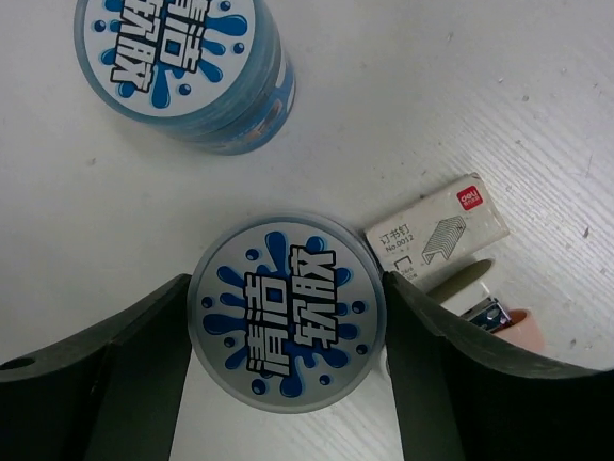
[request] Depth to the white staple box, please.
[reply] I'd say 176 millimeters.
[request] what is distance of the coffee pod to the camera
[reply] I can't see the coffee pod here.
